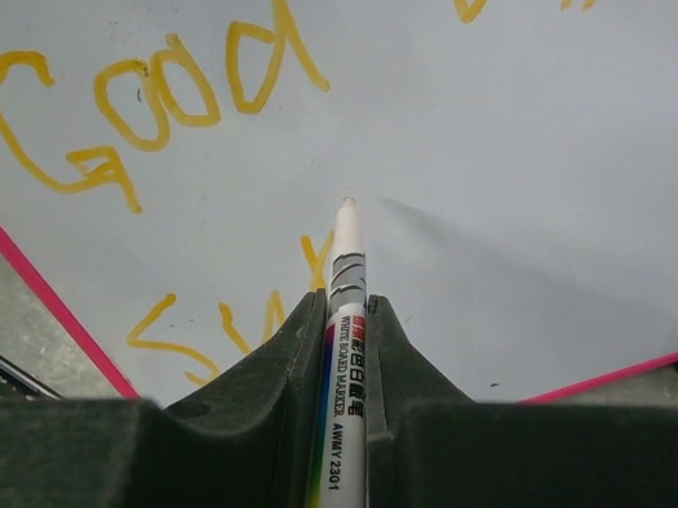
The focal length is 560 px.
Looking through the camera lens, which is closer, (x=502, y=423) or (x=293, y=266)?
(x=502, y=423)

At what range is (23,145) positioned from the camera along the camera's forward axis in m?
0.185

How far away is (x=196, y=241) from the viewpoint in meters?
0.215

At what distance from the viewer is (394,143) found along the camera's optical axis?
19.8 centimetres

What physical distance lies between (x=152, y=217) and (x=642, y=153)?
189mm

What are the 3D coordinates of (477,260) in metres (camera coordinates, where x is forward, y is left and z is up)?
(0.234, -0.059, -0.003)

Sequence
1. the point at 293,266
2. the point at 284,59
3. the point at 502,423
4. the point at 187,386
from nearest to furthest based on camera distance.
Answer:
1. the point at 502,423
2. the point at 284,59
3. the point at 293,266
4. the point at 187,386

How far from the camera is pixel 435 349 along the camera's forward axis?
0.263 meters

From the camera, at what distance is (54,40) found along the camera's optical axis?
0.167 meters

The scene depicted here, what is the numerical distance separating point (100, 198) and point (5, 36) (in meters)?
0.058

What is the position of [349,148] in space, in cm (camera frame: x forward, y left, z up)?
(19.8, -0.4, 3.8)

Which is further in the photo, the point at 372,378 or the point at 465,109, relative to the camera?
the point at 465,109

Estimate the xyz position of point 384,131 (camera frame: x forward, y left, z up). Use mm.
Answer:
(195, -16, 43)

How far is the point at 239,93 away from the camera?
0.598 ft

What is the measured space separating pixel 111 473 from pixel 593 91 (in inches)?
8.05

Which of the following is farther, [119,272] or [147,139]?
[119,272]

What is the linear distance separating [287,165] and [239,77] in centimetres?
3.5

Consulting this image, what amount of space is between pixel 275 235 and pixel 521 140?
99 mm

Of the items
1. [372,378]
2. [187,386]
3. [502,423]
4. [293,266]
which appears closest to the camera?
[502,423]

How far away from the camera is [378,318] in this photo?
11.7 centimetres

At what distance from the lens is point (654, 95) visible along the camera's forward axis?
7.76 inches

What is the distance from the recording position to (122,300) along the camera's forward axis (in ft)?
0.746

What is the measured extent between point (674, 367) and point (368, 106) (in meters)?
0.239
